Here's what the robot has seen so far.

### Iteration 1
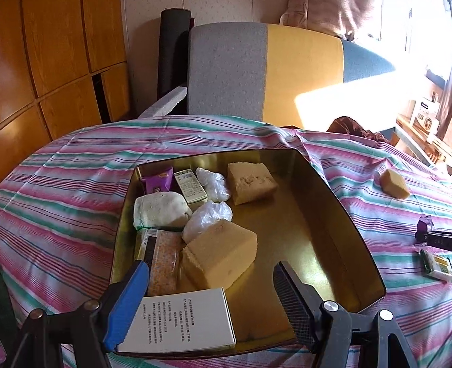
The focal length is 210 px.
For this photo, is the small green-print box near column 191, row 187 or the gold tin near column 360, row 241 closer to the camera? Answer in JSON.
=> {"answer": "gold tin"}
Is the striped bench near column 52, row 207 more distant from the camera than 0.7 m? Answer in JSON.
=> {"answer": false}
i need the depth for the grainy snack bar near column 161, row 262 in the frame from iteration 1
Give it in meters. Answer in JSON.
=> {"answer_m": 0.206}

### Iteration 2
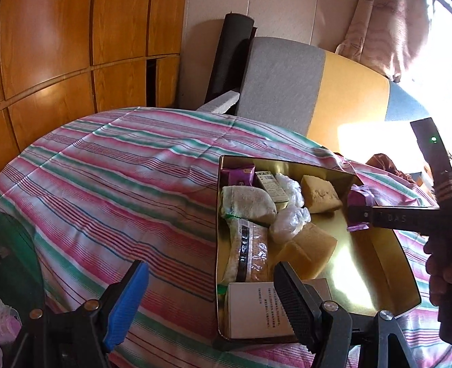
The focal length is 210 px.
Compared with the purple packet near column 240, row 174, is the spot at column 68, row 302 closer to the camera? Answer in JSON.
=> {"answer": true}
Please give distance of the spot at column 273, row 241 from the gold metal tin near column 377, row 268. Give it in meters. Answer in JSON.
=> {"answer_m": 0.193}
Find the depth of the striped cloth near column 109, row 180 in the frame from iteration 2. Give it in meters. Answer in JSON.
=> {"answer_m": 0.329}
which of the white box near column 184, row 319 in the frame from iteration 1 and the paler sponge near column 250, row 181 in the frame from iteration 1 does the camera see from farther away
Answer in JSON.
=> {"answer": "paler sponge"}
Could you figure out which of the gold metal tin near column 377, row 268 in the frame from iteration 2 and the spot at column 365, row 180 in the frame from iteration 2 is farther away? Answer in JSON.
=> {"answer": "spot at column 365, row 180 in the frame from iteration 2"}
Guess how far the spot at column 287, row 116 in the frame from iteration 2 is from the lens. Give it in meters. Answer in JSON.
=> {"answer_m": 0.969}
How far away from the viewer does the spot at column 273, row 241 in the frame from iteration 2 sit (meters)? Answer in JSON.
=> {"answer_m": 0.251}
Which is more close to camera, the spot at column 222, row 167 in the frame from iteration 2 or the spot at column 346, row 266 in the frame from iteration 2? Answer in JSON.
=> {"answer": "spot at column 346, row 266 in the frame from iteration 2"}
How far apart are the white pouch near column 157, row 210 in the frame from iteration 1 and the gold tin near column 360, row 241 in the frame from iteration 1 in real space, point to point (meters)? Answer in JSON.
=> {"answer_m": 0.254}
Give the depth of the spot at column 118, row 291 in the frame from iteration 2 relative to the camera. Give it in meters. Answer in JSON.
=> {"answer_m": 0.074}
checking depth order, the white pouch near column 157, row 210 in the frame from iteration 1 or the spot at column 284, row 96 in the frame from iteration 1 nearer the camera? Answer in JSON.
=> {"answer": "white pouch near column 157, row 210 in the frame from iteration 1"}
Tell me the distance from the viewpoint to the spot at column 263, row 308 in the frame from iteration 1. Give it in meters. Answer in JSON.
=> {"answer_m": 0.195}
